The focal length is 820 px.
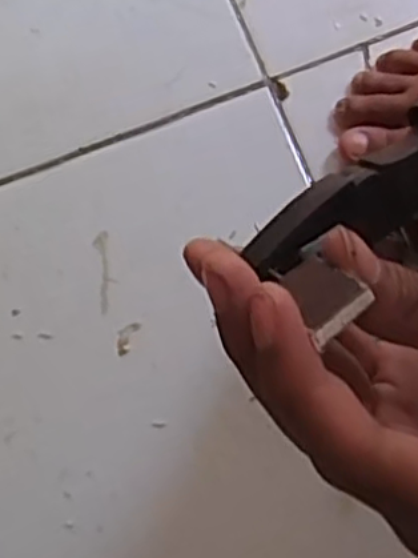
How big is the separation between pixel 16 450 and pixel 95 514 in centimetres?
5.8

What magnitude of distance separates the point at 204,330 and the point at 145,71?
177mm

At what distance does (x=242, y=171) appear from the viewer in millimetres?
529

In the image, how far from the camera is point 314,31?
1.766 ft

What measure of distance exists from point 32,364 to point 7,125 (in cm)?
15.4

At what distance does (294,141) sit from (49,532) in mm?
267

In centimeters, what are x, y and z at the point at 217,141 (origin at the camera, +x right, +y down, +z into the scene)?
(0.6, -9.0, 53.3)

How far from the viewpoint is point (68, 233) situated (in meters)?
0.53

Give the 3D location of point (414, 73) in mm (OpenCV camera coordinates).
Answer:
(132, -131, 504)

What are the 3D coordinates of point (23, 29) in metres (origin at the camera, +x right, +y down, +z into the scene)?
(-0.127, -0.170, 0.554)

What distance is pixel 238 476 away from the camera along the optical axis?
1.634 ft

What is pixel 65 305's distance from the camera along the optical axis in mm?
520

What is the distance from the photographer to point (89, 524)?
0.50 m

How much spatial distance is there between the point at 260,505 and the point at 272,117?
0.23m

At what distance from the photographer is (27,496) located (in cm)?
50.3

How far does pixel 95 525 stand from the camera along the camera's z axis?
1.627ft

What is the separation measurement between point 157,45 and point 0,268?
6.89 inches

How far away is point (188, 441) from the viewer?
502 mm
